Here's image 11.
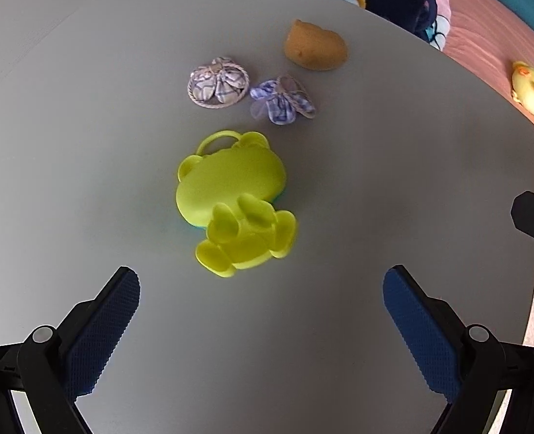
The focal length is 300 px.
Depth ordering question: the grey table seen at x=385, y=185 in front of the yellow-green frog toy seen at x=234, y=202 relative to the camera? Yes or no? No.
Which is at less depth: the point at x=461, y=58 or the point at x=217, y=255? The point at x=217, y=255 is the nearer one.
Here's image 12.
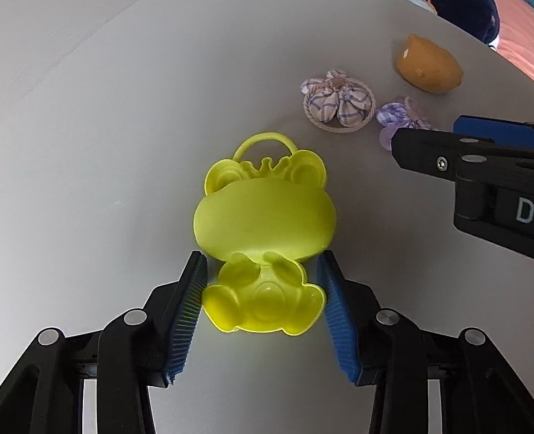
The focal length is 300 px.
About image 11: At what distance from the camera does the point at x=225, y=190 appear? Roughly 0.132 m from the viewpoint.
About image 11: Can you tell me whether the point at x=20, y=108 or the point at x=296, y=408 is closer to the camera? The point at x=296, y=408.
